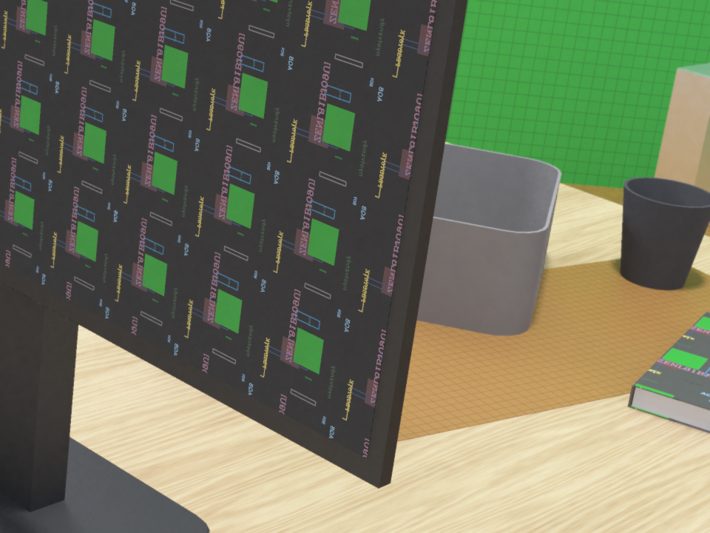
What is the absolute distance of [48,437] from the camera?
89.1 cm

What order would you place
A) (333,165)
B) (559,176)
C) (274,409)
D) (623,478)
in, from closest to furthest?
(333,165) < (274,409) < (623,478) < (559,176)

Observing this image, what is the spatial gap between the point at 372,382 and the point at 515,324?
1.981 ft

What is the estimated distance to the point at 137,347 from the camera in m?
0.794

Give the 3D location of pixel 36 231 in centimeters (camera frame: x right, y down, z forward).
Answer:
(-16.9, -1.9, 83.2)

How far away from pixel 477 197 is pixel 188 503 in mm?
606

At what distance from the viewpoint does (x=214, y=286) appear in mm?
746

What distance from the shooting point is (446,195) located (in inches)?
58.46

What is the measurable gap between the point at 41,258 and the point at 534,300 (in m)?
0.559

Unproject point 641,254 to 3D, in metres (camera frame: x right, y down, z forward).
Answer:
(0.261, -0.011, 1.426)

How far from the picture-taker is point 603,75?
12.589 feet

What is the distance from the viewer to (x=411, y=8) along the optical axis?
63.7 cm

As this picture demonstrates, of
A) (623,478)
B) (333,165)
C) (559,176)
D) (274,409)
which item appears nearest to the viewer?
(333,165)

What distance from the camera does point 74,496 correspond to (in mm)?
923

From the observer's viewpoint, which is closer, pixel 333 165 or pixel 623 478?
pixel 333 165

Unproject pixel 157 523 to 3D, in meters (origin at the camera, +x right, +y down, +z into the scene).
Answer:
(-0.115, 0.149, 0.908)

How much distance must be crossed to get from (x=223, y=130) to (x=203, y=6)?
0.189ft

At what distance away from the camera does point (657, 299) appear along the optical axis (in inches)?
55.53

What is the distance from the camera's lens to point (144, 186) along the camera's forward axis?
767 mm

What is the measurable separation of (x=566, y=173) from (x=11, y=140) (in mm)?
3169

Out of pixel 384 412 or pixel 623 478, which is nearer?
pixel 384 412

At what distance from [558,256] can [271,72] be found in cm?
82.8
